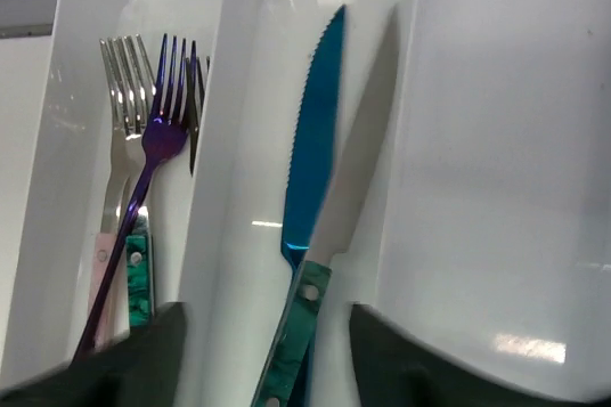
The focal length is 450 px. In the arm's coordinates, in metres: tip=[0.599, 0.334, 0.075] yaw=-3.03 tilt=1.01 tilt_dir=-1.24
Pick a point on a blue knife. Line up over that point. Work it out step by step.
Blue knife: pixel (309, 138)
Going straight down, the gripper lands at: (307, 310)
Error right in the picture ≈ 0.003 m
Error up in the picture ≈ 0.077 m
Picture right, in the arm's axes = (cos(yaw), sin(yaw)) = (cos(-3.03), sin(-3.03)) = (-0.994, -0.111)
Picture up, in the arm's axes = (-sin(yaw), cos(yaw)) = (0.111, -0.994)
Move = error right · picture right + error up · picture up = 0.003 · (-0.994, -0.111) + 0.077 · (0.111, -0.994) = (0.006, -0.077) m
New position = tip + move = (0.599, 0.334) + (0.006, -0.077) = (0.605, 0.257) m
Length of the move = √(0.006² + (-0.077)²) = 0.077 m
Lined up to begin with (within 0.02 m)? 0.077 ≥ 0.02, so no
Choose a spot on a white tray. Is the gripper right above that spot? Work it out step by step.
White tray: pixel (225, 149)
Going straight down, the gripper lands at: (307, 310)
Error right in the picture ≈ -0.036 m
Error up in the picture ≈ 0.074 m
Picture right, in the arm's axes = (cos(yaw), sin(yaw)) = (cos(-3.03), sin(-3.03)) = (-0.994, -0.111)
Picture up, in the arm's axes = (-sin(yaw), cos(yaw)) = (0.111, -0.994)
Move = error right · picture right + error up · picture up = -0.036 · (-0.994, -0.111) + 0.074 · (0.111, -0.994) = (0.044, -0.070) m
New position = tip + move = (0.599, 0.334) + (0.044, -0.070) = (0.643, 0.264) m
Length of the move = √(0.044² + (-0.070)²) = 0.083 m
Lined up (within 0.02 m)? 0.083 ≥ 0.02, so no
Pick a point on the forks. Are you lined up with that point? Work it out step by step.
Forks: pixel (122, 92)
Going straight down, the gripper lands at: (307, 310)
Error right in the picture ≈ -0.097 m
Error up in the picture ≈ 0.114 m
Picture right, in the arm's axes = (cos(yaw), sin(yaw)) = (cos(-3.03), sin(-3.03)) = (-0.994, -0.111)
Picture up, in the arm's axes = (-sin(yaw), cos(yaw)) = (0.111, -0.994)
Move = error right · picture right + error up · picture up = -0.097 · (-0.994, -0.111) + 0.114 · (0.111, -0.994) = (0.109, -0.103) m
New position = tip + move = (0.599, 0.334) + (0.109, -0.103) = (0.708, 0.231) m
Length of the move = √(0.109² + (-0.103)²) = 0.150 m
Lined up (within 0.02 m)? 0.150 ≥ 0.02, so no
